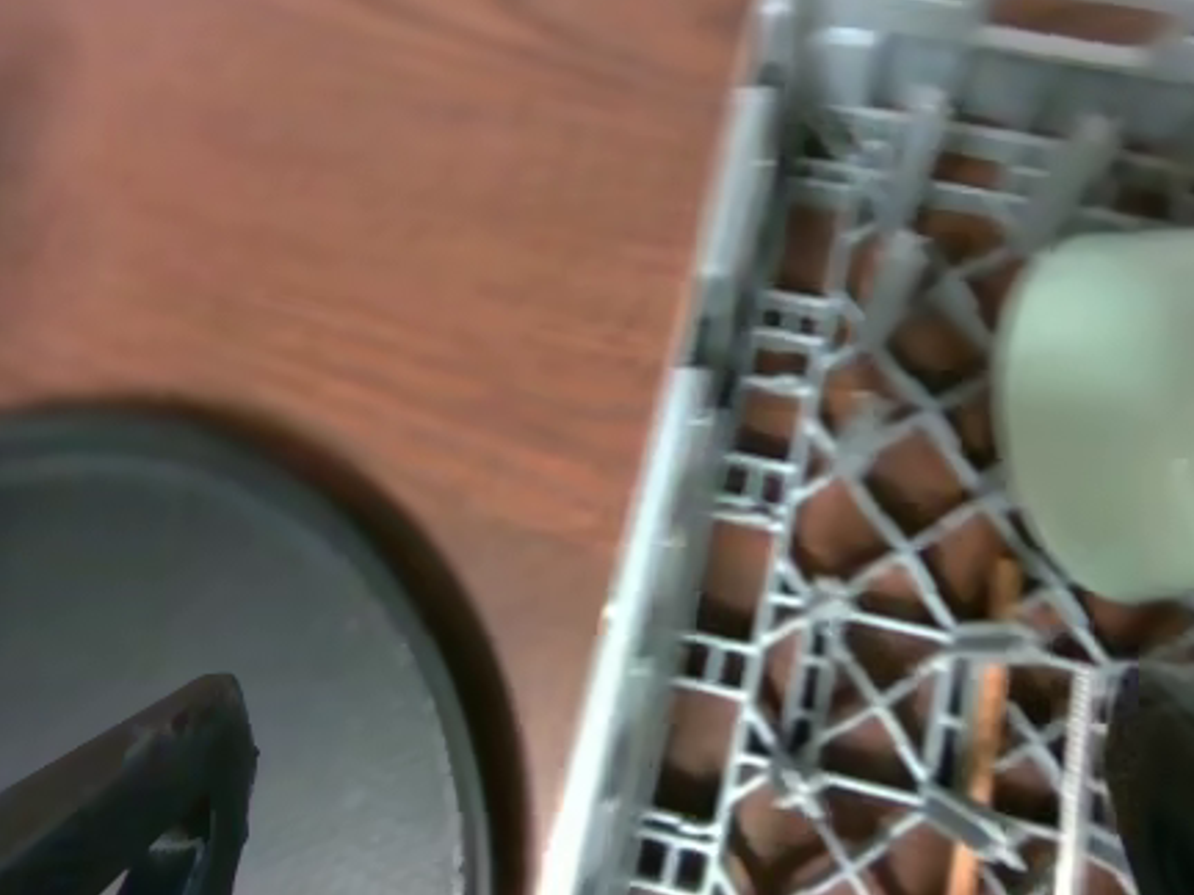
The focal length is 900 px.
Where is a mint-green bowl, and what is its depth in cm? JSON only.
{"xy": [1173, 412], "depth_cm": 22.9}
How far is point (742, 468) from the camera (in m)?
0.34
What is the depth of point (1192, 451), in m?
0.23
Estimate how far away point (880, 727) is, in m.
0.32
